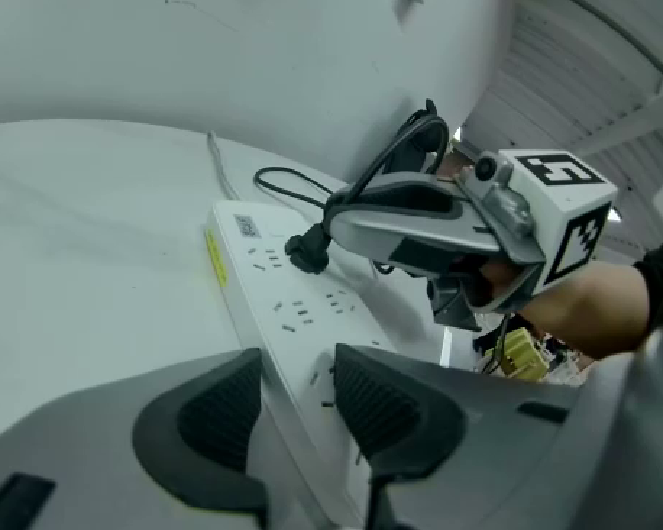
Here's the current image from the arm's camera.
Q1. distance from camera to the point at (294,384)? Measure in mm. Answer in a sentence.
A1. The range from the camera to the point at (294,384) is 103 mm.

Q2. What's the range from the camera to the strip seen at (269,284)? Measure in mm. Answer in a sentence.
A2. The estimated depth of the strip seen at (269,284) from the camera is 133 mm.

Q3. quick q: the black plug seen at (306,251) under 100 mm from the cam?
A3. no

Q4. From where this photo was taken, how far away is the point at (390,64)? Measure in mm. Answer in a sentence.
A4. In this image, the depth of the point at (390,64) is roughly 519 mm.

